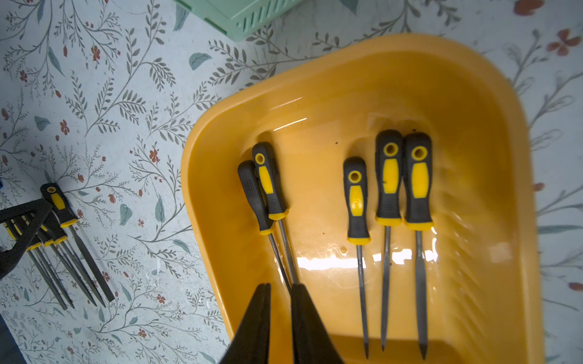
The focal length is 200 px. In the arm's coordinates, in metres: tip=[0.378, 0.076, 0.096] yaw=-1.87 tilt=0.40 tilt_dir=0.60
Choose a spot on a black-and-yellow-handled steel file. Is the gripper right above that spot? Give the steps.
Black-and-yellow-handled steel file: at (417, 172)
Where the gripper would land: (315, 220)
Gap right in the image ≈ 0.067 m
Gap up in the image ≈ 0.046 m
Image right, in the arm's axes = (cos(yaw), sin(yaw)) = (cos(-1.87), sin(-1.87)) = (-0.295, -0.956)
Image up, in the arm's axes = (-sin(yaw), cos(yaw)) = (0.956, -0.295)
Move = gap right * image right + gap up * image up = 0.067 * (-0.295, -0.956) + 0.046 * (0.956, -0.295) = (0.024, -0.078) m
Goal = tip + move = (0.378, 0.076) + (0.024, -0.078) = (0.402, -0.002) m
Length of the move = sqrt(0.024^2 + (-0.078)^2) = 0.082 m
Lined up (within 0.02 m)? 0.082 >= 0.02, so no
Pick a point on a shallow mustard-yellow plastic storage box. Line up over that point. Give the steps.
Shallow mustard-yellow plastic storage box: at (472, 276)
Where the gripper would land: (315, 220)
Gap right in the image ≈ 0.100 m
Gap up in the image ≈ -0.009 m
Image right, in the arm's axes = (cos(yaw), sin(yaw)) = (cos(-1.87), sin(-1.87)) = (-0.295, -0.956)
Image up, in the arm's axes = (-sin(yaw), cos(yaw)) = (0.956, -0.295)
Move = gap right * image right + gap up * image up = 0.100 * (-0.295, -0.956) + (-0.009) * (0.956, -0.295) = (-0.038, -0.093) m
Goal = tip + move = (0.378, 0.076) + (-0.038, -0.093) = (0.340, -0.017) m
Length of the move = sqrt((-0.038)^2 + (-0.093)^2) = 0.100 m
Lined up already (within 0.02 m)? 0.100 >= 0.02, so no
